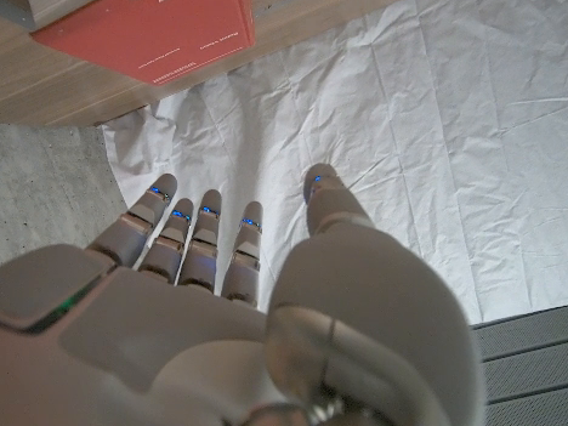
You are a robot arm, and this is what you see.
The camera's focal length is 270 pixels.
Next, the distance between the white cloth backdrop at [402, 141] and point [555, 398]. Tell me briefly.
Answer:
It comes to 1388 mm.
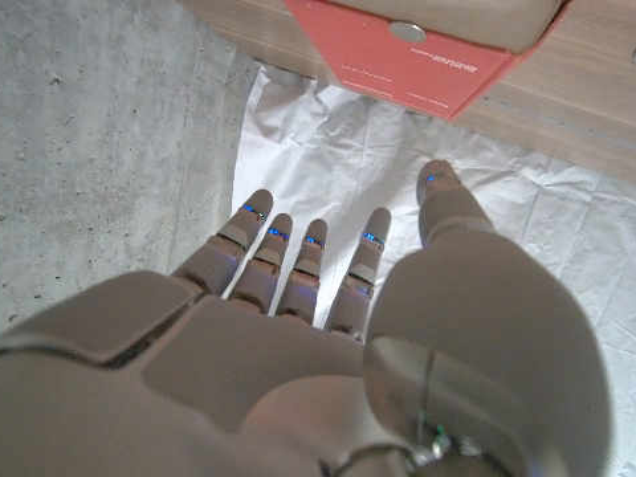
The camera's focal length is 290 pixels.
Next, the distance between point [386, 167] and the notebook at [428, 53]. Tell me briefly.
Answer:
It comes to 491 mm.
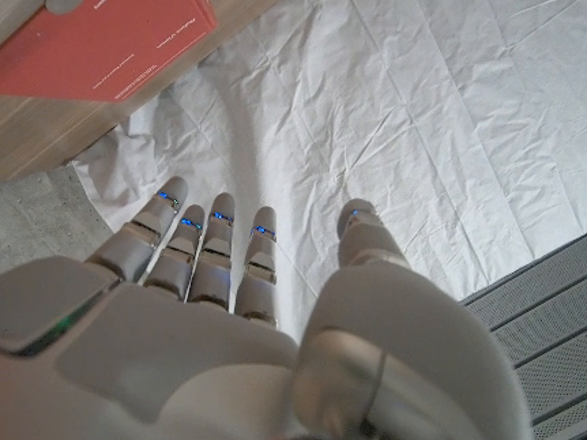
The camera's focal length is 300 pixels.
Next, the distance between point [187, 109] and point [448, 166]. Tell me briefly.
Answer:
It comes to 626 mm.
